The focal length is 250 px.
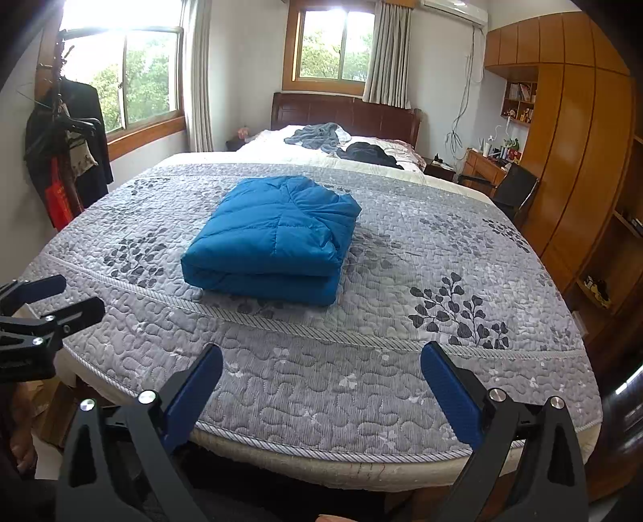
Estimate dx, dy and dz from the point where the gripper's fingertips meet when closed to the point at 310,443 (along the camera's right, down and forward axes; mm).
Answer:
(-12, 136, 78)

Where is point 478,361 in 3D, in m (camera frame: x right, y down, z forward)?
(0.229, 0.128, 0.289)

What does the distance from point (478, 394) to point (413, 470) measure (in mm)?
208

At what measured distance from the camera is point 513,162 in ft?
7.21

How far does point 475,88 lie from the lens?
207.0 cm

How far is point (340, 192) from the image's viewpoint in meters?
0.65

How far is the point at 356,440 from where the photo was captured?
211mm

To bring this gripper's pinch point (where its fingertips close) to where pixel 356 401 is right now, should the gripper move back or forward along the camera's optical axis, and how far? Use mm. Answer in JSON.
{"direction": "forward", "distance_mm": 117}

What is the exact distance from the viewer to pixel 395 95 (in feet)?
7.35

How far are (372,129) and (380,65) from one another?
0.86m

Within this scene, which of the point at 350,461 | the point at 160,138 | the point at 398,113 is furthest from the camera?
the point at 398,113

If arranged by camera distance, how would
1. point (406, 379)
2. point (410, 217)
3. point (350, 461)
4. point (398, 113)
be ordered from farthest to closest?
point (398, 113) > point (410, 217) > point (406, 379) > point (350, 461)

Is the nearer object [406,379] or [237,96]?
[406,379]

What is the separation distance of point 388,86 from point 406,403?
310.3 cm

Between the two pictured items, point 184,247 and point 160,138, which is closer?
point 184,247

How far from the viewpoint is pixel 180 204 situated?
0.56m

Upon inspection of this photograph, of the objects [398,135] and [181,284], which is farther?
[398,135]

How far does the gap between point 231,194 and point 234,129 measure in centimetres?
304.1

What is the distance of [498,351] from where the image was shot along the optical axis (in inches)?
11.79

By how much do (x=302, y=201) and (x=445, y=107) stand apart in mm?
3301

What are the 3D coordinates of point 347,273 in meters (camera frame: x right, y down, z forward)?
(0.042, 0.000, 0.404)

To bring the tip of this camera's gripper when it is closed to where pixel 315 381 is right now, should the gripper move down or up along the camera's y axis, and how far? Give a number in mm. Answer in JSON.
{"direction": "down", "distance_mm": 87}

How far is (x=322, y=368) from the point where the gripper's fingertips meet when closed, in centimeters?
16.5

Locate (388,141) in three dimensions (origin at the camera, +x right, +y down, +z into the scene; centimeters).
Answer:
(77.3, -150.6, 246.1)

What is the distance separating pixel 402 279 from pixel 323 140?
2248mm

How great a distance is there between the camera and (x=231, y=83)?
2.26m

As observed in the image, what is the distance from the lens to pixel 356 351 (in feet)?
0.97
